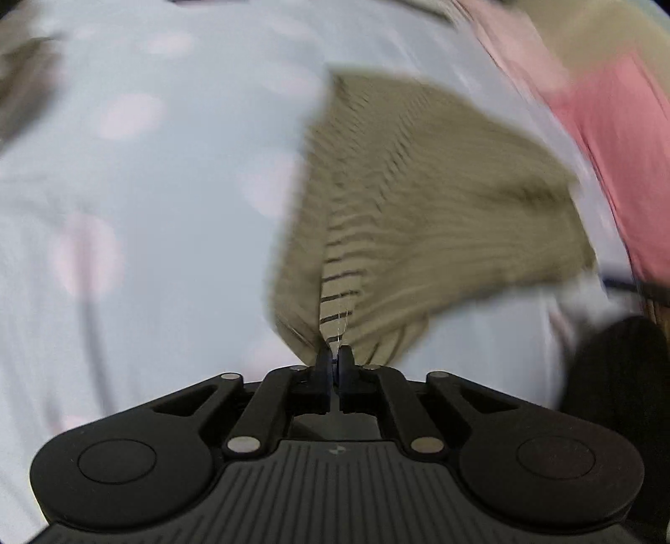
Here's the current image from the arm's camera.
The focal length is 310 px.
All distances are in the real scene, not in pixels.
Between the spot at (269, 124) and the spot at (256, 175), the distance is 6.7 cm.
Between the spot at (129, 68) and the spot at (369, 41), the one lying at greater depth is the spot at (369, 41).
Comparing how far the spot at (269, 124) and the spot at (143, 330) are from the camera, the nearer is the spot at (143, 330).
Relative to the camera, the spot at (158, 62) sits at a depth of 26.4 cm.
The distance separating the spot at (158, 62) and the spot at (129, 68) is roughly 3.9 cm.
The distance from the camera to the spot at (191, 119) is 25.5 cm.
